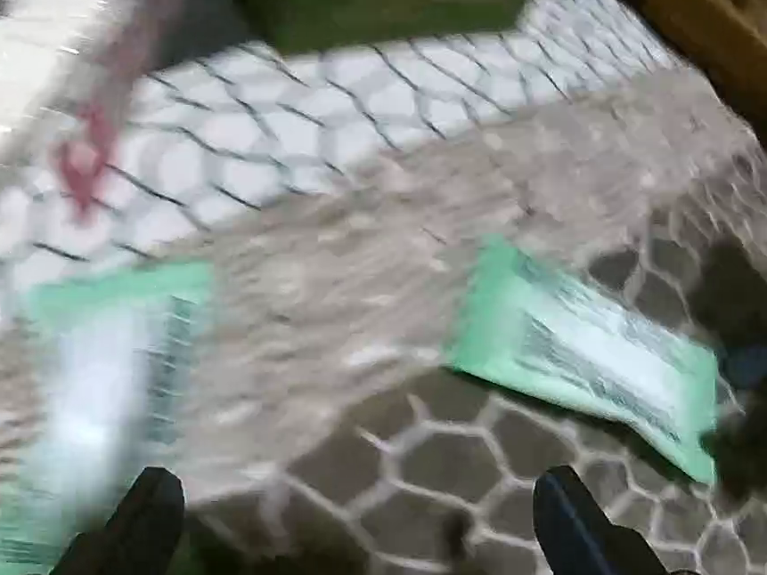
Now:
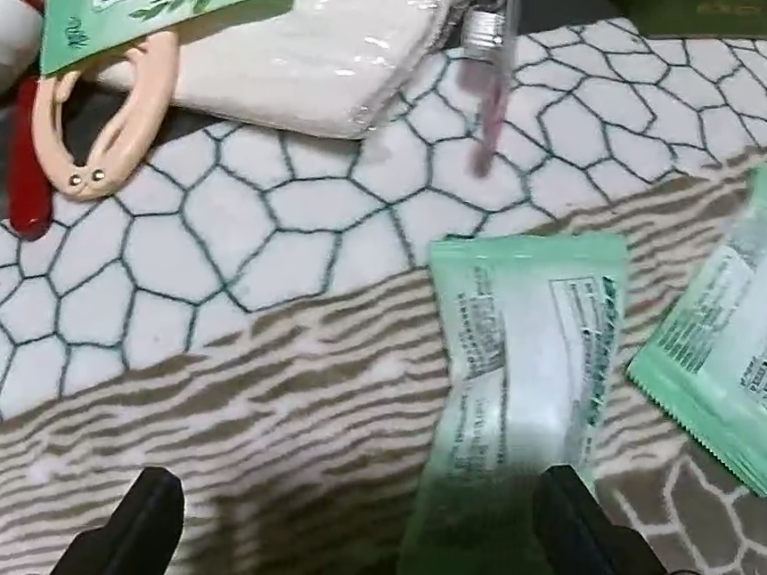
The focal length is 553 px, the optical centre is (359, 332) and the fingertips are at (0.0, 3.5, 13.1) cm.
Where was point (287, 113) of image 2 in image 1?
out of view
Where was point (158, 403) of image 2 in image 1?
out of view
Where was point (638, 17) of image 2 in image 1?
[275, 38]
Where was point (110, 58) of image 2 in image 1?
out of view
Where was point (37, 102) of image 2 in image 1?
out of view
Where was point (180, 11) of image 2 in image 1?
out of view
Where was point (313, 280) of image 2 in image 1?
out of view
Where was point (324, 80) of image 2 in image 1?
out of view
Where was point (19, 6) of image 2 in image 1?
out of view
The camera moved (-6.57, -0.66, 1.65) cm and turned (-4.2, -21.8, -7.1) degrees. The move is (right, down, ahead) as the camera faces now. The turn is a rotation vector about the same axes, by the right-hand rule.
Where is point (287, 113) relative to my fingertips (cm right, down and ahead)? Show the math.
In image 1: out of view, so can't triangulate
Depth by eye ≈ 18.9 cm
Right of the camera ≈ -2.6 cm
Down from the camera ≈ -8.0 cm
From the fingertips = (right, down, depth) − fingertips = (-2.6, -8.0, 18.9) − (0.0, 3.5, 13.1) = (-2.6, -11.5, 5.8) cm
Between the fingers? no
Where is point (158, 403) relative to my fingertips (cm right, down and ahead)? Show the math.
In image 1: out of view, so can't triangulate
Depth by eye ≈ 17.0 cm
Right of the camera ≈ -6.6 cm
Down from the camera ≈ 2.3 cm
From the fingertips = (right, down, depth) − fingertips = (-6.6, 2.3, 17.0) − (0.0, 3.5, 13.1) = (-6.6, -1.2, 3.9) cm
Between the fingers? no
